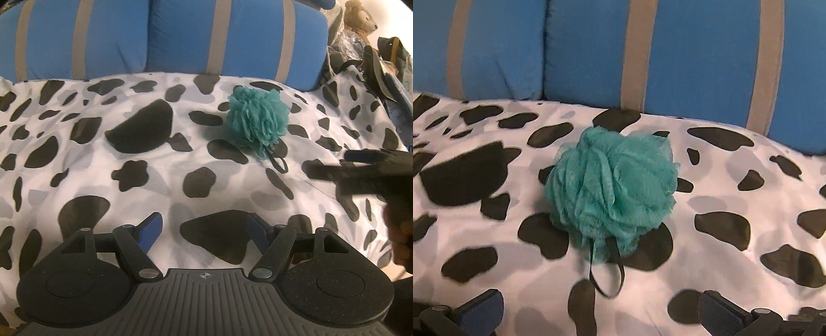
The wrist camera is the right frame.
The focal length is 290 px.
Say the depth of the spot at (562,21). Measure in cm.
Roughly 50.8 centimetres
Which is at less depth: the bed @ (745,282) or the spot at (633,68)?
The bed @ (745,282)
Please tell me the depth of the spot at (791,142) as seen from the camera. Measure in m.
Roughly 0.468 metres
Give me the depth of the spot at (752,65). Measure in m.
Roughly 0.441 metres
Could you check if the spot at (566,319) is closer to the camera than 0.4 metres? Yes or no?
Yes
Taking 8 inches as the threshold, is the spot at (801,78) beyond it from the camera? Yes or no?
Yes
